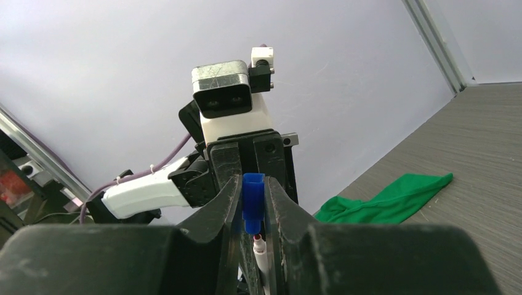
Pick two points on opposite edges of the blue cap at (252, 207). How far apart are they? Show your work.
True size ≈ 3.1 cm
Edge pixels: (252, 234), (253, 173)
Size in the image = √((253 - 252)² + (234 - 173)²) = 61 px
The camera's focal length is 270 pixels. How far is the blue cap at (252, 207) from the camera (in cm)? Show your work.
Depth = focal length · true size / size in the image = 270 · 3.1 / 61 = 13.7 cm
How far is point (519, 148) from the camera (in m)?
0.49
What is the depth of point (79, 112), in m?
0.67
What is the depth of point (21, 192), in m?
0.66
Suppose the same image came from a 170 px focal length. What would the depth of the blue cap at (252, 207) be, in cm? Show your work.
Depth = focal length · true size / size in the image = 170 · 3.1 / 61 = 8.6 cm
